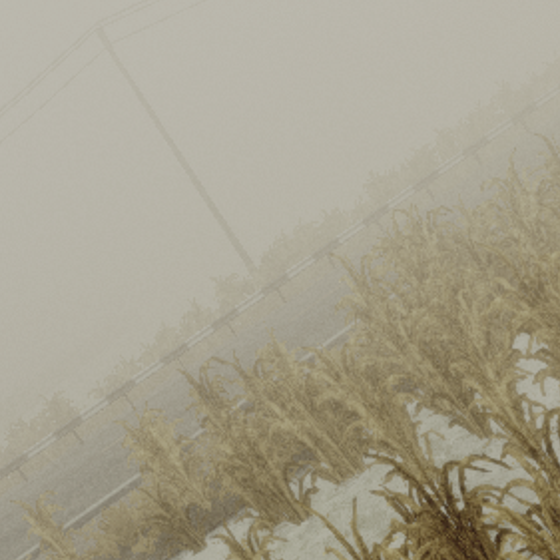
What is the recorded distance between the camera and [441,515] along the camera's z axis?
14.2 ft

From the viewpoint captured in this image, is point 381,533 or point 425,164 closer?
point 381,533

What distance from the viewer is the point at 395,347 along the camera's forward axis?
798 centimetres

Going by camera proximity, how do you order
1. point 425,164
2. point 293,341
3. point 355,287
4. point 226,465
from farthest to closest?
point 425,164 → point 293,341 → point 355,287 → point 226,465

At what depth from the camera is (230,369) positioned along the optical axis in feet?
51.2

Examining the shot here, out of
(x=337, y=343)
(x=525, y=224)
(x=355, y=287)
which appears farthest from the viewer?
(x=337, y=343)

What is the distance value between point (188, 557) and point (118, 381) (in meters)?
15.4

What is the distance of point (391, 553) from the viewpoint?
3.46 m

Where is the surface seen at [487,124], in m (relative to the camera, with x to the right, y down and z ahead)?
(7.67, -5.66, 25.64)

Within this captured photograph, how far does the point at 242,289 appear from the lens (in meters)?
22.4

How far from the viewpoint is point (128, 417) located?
18019 millimetres

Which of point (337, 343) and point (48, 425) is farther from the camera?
point (48, 425)

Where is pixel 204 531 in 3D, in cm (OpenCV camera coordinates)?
(-108, 355, 856)

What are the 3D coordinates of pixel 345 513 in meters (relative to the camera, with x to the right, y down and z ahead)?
(0.80, 2.94, 7.78)

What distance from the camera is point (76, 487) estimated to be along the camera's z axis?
13787 millimetres

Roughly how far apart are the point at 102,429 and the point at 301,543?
13.9 meters

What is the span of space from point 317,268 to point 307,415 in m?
14.8

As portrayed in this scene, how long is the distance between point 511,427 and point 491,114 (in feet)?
76.0

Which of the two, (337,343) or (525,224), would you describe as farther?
(337,343)

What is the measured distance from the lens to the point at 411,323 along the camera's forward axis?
26.4ft
